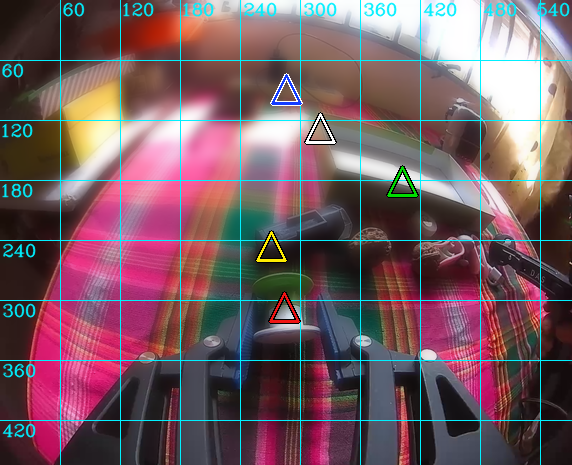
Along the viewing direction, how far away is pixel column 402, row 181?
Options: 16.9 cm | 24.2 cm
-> 24.2 cm
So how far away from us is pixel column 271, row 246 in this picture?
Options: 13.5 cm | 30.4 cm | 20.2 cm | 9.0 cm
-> 13.5 cm
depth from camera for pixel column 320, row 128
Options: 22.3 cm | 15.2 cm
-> 22.3 cm
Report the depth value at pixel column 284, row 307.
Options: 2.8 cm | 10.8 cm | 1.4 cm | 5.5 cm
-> 10.8 cm
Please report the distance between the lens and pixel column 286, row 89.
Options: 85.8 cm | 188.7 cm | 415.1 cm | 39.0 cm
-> 39.0 cm
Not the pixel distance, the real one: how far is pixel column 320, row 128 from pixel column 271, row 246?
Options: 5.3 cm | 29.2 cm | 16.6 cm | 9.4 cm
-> 16.6 cm
